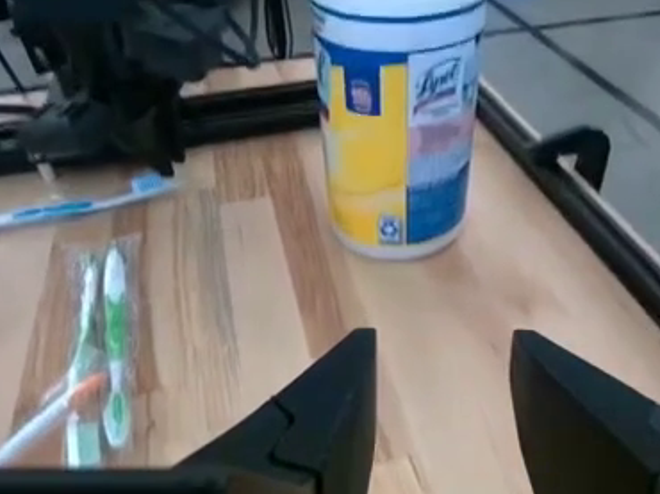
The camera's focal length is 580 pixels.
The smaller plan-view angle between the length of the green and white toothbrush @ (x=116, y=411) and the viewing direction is 12 deg.
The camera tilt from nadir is 50 deg.
